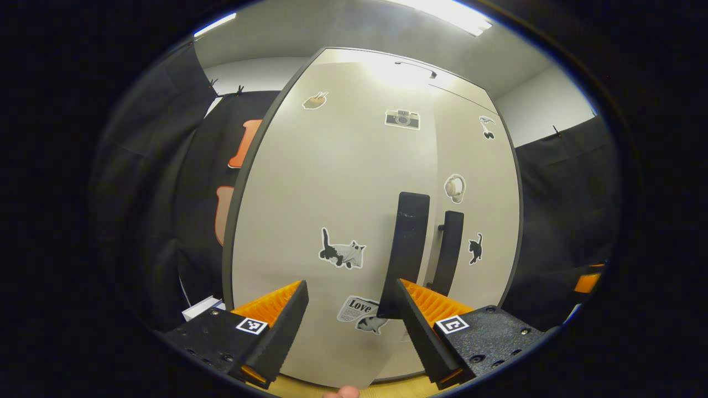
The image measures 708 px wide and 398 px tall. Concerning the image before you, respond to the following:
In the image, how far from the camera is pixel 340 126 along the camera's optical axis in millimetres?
240

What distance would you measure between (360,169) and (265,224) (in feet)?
0.479

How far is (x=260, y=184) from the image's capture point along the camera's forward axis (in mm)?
212

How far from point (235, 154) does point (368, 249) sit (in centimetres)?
78.9

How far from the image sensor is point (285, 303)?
100 millimetres

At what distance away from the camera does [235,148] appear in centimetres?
66.7

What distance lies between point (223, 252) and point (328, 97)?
0.322 m

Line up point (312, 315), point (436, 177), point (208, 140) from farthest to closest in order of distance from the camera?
1. point (208, 140)
2. point (436, 177)
3. point (312, 315)

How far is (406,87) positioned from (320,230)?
0.346 metres

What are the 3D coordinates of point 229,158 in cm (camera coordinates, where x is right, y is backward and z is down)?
(-56.9, -65.5, -23.0)

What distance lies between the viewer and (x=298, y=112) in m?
0.241

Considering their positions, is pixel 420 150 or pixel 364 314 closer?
pixel 364 314

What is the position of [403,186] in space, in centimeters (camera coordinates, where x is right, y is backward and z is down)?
(6.8, -22.6, -2.3)

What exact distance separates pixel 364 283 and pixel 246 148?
794 millimetres

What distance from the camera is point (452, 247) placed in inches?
7.32

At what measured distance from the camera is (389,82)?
276 millimetres

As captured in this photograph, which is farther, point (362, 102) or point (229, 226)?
point (362, 102)

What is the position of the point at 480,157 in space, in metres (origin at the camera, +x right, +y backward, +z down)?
(0.239, -0.256, -0.093)

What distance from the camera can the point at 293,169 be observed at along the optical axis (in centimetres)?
21.9

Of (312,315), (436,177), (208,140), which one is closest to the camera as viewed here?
(312,315)

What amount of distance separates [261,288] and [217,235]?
64.5 cm

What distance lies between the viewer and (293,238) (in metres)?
0.201

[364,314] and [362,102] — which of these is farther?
[362,102]
